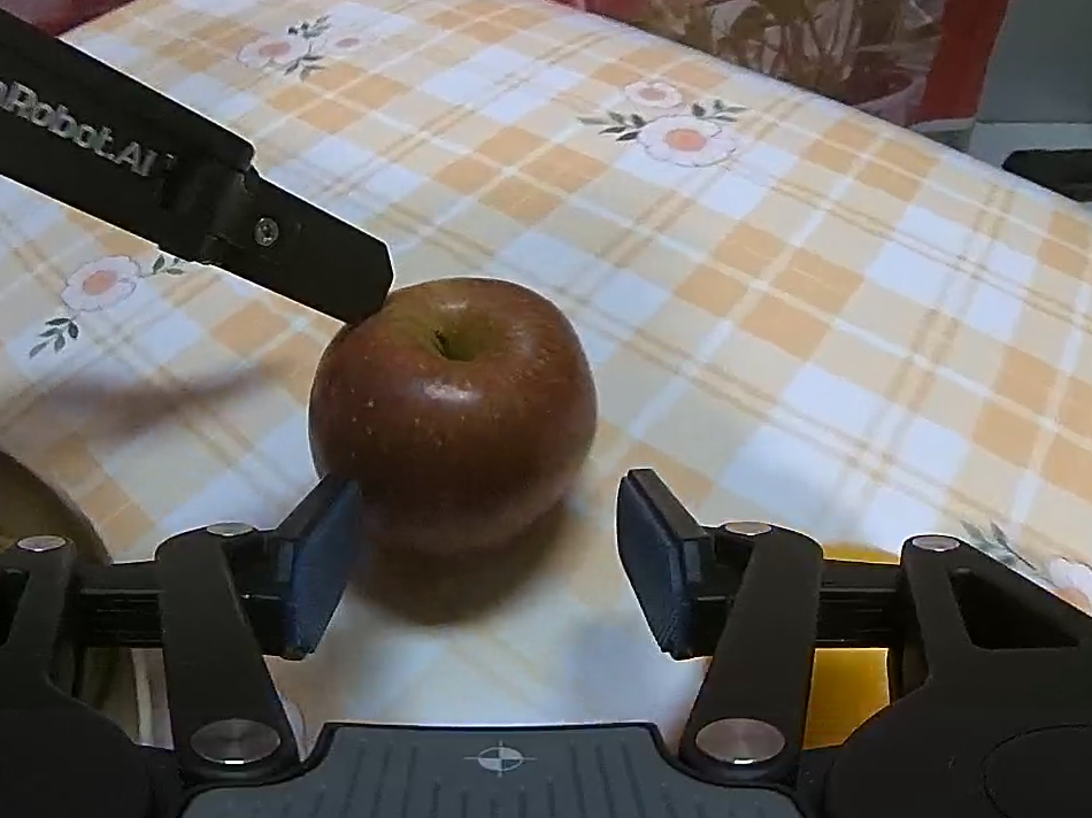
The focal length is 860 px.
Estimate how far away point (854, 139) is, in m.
0.339
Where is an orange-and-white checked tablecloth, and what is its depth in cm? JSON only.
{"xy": [817, 290], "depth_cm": 26.8}
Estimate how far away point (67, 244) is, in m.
0.305
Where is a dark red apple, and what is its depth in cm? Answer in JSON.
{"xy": [455, 413], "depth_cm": 15.3}
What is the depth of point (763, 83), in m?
0.379
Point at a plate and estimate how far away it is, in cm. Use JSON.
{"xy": [36, 499], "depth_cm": 18.5}
